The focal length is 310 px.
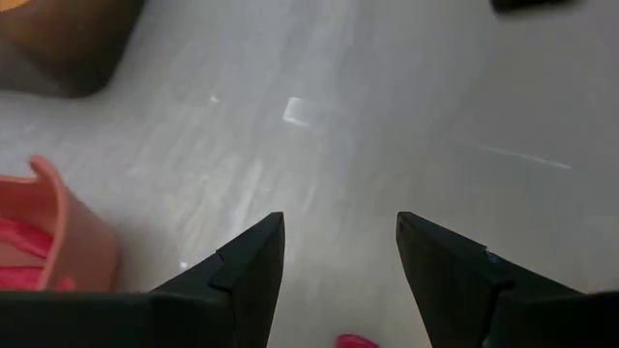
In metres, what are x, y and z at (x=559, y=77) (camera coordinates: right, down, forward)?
(0.229, -0.092, 0.287)

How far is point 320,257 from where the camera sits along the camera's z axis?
0.676ft

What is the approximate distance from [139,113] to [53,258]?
14.1 cm

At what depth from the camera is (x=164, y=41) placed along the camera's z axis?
259 millimetres

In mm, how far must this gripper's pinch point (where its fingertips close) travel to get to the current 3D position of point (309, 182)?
117

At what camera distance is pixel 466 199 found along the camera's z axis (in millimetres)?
232

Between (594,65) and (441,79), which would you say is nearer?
(441,79)

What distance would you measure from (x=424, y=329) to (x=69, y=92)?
0.292 m

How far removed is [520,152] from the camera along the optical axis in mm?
252

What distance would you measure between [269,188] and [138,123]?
10.9cm

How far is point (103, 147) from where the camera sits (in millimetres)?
220

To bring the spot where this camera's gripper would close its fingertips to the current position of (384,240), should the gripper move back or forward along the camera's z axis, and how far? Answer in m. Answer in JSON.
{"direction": "forward", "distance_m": 0.105}

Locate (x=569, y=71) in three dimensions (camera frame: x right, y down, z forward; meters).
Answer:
(0.242, -0.100, 0.292)

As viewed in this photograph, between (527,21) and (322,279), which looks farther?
(527,21)

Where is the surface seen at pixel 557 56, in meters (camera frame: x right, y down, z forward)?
(0.236, -0.116, 0.297)

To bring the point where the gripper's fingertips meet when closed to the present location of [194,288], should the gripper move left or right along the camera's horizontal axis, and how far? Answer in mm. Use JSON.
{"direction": "left", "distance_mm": 32}

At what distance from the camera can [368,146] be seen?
0.789 ft

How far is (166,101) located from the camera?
0.781 ft

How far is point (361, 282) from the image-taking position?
0.665 feet

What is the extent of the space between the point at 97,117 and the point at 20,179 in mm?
86

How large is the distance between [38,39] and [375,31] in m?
0.247

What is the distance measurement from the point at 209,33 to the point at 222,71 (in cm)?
4.3

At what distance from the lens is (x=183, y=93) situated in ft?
0.795

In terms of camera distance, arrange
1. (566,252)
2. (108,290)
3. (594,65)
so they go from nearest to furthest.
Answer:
(108,290), (566,252), (594,65)

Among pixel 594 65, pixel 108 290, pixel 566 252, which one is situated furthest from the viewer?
pixel 594 65

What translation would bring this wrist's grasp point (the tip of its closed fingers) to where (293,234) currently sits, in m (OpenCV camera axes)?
(-0.023, 0.019, 0.101)

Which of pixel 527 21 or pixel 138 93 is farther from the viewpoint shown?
pixel 527 21
